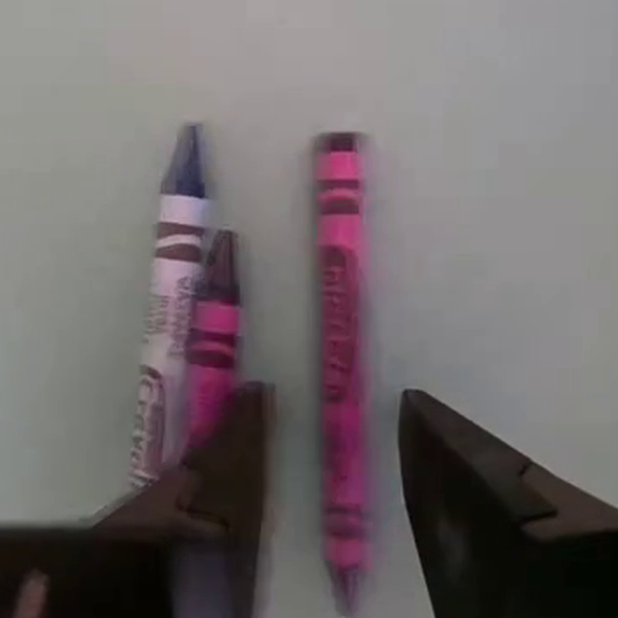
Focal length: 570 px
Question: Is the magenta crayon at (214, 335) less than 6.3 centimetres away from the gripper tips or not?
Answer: yes

